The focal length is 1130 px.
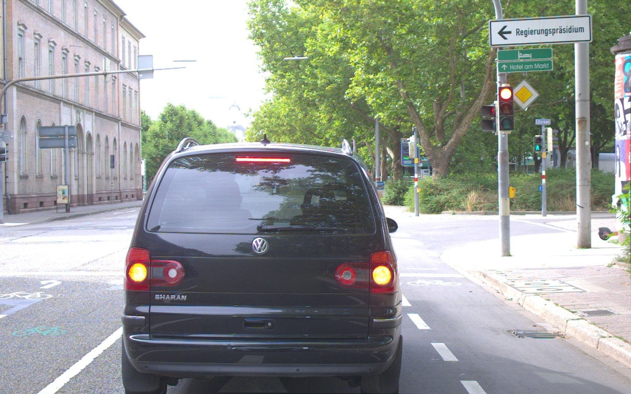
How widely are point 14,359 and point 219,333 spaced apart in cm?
356

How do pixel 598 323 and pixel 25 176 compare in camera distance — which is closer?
pixel 598 323

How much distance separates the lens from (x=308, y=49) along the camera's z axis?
65.4m

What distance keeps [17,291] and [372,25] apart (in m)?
28.2

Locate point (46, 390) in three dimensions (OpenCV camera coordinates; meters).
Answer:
(-1.88, 1.39, 7.94)

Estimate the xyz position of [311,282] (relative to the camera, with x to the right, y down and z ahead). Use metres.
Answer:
(-0.01, 0.51, 6.46)

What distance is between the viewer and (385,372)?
6414mm

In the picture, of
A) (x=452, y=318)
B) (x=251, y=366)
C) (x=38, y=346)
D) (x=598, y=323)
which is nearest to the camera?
(x=251, y=366)

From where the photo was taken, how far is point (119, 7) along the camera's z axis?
76669mm

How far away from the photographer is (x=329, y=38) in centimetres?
6002

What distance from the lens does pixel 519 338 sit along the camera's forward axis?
11050 mm

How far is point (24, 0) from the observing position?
50.9 meters

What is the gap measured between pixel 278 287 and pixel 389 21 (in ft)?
116

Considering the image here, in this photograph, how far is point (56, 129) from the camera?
54.8m

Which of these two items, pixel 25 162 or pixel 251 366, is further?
pixel 25 162

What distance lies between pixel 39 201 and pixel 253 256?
160ft

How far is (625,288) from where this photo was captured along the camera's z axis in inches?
561

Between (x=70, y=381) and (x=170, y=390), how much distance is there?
1453 millimetres

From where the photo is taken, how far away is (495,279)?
54.2 feet

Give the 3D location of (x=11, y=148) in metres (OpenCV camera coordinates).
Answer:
(-11.14, -1.62, 41.62)

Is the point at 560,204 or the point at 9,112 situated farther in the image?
the point at 9,112

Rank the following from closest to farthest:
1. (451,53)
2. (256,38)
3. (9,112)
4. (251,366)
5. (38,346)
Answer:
(251,366) → (38,346) → (451,53) → (9,112) → (256,38)

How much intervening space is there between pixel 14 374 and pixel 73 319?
342 centimetres
